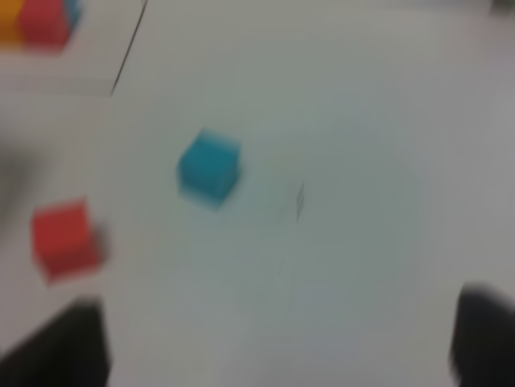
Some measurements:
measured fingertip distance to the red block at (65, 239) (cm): 29
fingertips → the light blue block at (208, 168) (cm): 30
